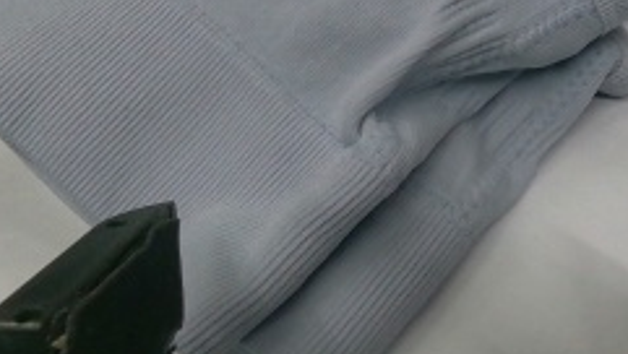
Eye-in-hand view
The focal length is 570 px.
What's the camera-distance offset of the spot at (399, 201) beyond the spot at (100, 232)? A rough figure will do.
6 centimeters

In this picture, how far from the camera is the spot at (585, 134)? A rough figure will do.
16 centimeters

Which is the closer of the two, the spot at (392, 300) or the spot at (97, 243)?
The spot at (97, 243)

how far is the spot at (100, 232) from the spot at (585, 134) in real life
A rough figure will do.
13 centimeters

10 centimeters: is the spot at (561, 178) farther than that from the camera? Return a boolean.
True

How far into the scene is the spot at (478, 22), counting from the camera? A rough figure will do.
14 centimeters

